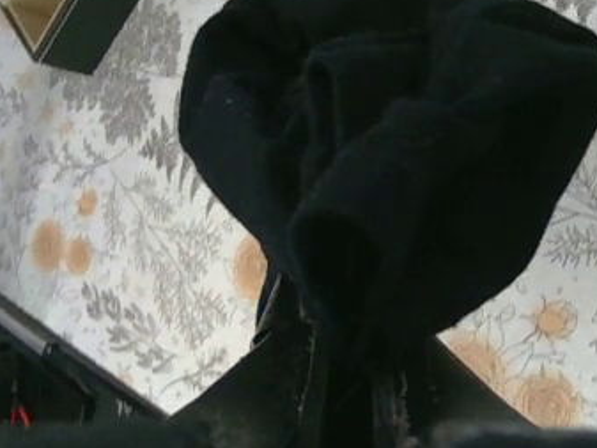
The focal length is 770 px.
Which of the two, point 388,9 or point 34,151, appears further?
point 34,151

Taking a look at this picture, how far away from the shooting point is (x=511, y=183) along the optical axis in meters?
0.10

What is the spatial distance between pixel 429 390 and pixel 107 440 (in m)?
0.06

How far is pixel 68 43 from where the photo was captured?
0.55 meters

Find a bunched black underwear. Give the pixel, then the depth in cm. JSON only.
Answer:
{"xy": [397, 139], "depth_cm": 9.5}

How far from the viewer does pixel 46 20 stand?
563mm

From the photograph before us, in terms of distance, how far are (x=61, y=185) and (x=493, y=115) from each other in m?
0.54

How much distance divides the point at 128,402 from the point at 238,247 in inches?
5.58

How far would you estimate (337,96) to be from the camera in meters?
0.11

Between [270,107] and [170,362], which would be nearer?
[270,107]

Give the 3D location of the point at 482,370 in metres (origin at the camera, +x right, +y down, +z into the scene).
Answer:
(0.090, 0.071, 0.371)

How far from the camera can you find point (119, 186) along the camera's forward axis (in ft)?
1.81

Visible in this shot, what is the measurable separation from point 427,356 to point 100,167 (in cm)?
50.1

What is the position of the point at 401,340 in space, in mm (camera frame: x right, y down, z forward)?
(13, 15, 98)

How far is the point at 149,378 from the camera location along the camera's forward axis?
0.52 m

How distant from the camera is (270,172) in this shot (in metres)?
0.11

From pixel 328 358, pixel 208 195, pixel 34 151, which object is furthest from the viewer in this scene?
pixel 34 151

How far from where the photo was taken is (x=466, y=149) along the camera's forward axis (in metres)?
0.10
